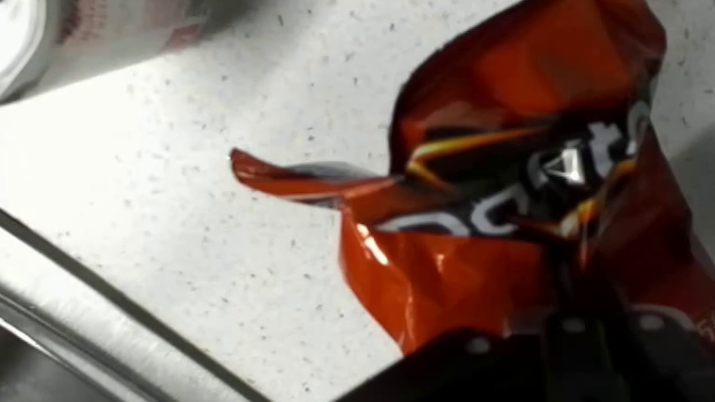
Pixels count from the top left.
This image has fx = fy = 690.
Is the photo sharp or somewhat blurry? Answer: The photo is somewhat blurry, with soft details.
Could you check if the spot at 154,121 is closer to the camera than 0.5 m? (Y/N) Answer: Y
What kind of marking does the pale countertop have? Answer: Small dark speckles
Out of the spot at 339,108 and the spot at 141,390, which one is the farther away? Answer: The spot at 141,390 is further.
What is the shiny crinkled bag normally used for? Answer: Holding snack chips
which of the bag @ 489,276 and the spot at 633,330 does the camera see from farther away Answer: I'd go with the bag @ 489,276.
